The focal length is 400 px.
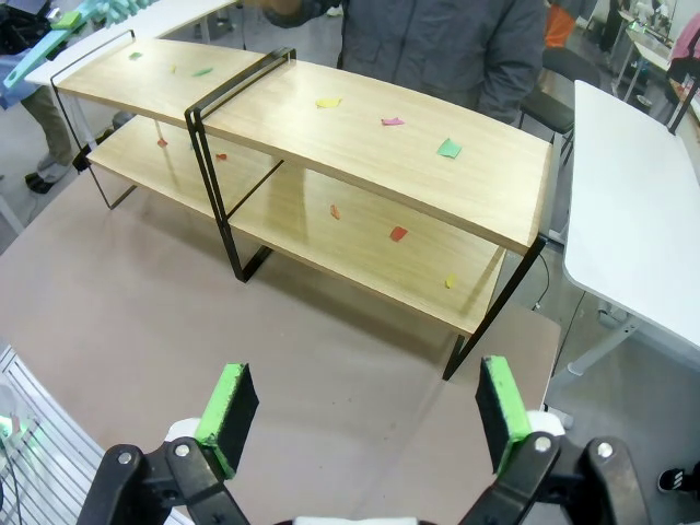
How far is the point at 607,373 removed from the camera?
1.41 metres

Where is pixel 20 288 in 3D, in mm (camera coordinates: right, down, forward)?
(-741, 40, 665)

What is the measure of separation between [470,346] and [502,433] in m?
0.43

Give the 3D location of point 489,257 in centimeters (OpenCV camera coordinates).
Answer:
(20.6, -1.9, 56.4)

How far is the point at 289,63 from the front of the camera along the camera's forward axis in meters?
0.52

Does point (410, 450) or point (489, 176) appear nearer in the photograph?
point (489, 176)

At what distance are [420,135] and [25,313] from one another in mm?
832

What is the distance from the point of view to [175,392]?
0.58 metres

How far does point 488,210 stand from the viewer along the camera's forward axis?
0.37 meters

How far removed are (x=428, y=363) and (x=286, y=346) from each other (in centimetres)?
23.7

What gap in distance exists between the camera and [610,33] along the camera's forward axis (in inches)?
134.12

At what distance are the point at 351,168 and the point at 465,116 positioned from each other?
188 mm

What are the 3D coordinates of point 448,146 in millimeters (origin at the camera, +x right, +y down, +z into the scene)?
(111, -140, 424)

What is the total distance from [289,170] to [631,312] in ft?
2.54

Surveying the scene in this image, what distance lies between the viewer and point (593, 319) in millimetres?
1537

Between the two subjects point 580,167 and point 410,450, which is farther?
point 580,167

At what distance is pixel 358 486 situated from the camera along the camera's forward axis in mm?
518

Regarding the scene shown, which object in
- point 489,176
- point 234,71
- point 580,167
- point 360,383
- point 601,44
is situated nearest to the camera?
point 489,176

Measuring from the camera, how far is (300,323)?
2.194 ft

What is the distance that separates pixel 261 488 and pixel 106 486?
0.51 m

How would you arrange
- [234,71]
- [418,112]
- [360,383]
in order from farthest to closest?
1. [360,383]
2. [234,71]
3. [418,112]

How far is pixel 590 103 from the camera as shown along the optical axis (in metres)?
1.25

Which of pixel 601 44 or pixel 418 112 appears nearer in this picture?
pixel 418 112
